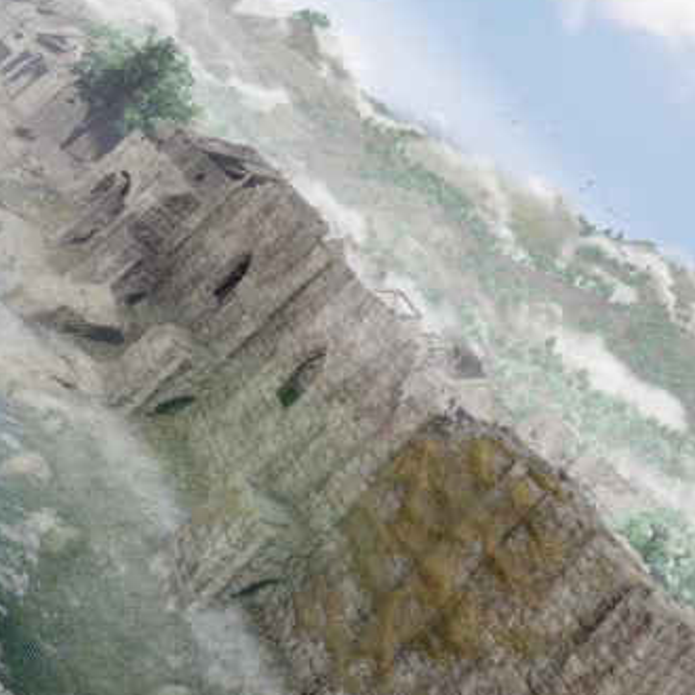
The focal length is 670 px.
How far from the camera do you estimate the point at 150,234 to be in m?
41.9

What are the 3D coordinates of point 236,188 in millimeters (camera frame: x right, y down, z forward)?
(-5680, -8811, 37255)

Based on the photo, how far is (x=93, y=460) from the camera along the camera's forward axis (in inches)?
1035

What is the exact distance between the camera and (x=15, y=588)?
19589 mm

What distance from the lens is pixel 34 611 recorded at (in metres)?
19.6

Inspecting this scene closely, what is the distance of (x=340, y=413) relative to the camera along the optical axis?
26.4 m

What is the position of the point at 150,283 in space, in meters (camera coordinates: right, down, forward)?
(-9.81, -3.62, 37.19)

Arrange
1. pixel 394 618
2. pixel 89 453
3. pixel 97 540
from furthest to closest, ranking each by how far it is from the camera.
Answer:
pixel 89 453 > pixel 97 540 > pixel 394 618

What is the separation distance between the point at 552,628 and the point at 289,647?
341 inches

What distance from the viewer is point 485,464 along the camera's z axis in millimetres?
21916

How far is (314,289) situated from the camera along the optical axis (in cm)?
3059

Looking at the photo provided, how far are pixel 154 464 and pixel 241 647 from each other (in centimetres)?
832

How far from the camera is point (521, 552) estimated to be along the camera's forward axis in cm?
2015

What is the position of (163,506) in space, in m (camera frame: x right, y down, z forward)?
(-6.15, 5.38, 26.39)

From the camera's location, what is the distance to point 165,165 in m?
42.0

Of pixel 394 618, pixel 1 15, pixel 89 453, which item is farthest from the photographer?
pixel 1 15

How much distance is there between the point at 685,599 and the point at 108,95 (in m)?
62.4

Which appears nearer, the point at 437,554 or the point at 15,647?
the point at 15,647

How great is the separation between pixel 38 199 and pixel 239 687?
3222 cm

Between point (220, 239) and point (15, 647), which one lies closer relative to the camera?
point (15, 647)

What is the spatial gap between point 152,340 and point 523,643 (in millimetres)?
18848

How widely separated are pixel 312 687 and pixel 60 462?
1102 centimetres
